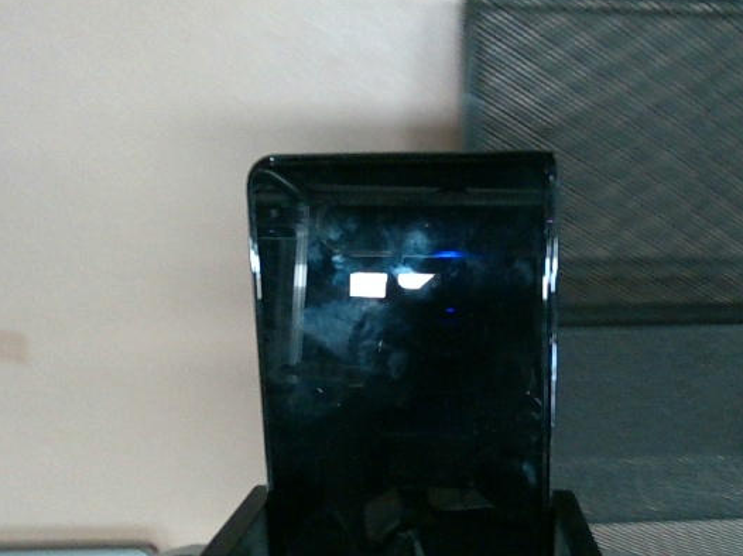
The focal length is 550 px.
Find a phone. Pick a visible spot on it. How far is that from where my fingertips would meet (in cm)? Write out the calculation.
Where the fingertips would meet: at (418, 508), depth ≈ 16.4 cm
Phone: at (404, 268), depth ≈ 12.8 cm
Ahead = object depth − fingertip depth = 12.8 − 16.4 = -3.6 cm
Right of the fingertips ≈ -0.1 cm
Down from the fingertips ≈ -6.9 cm
Distance = √(ahead² + right² + down²) = √((-3.6)² + (-0.1)² + (-6.9)²) = 7.8 cm
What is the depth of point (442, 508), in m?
0.139
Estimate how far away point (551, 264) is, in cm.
12.7
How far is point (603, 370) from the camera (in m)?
0.398
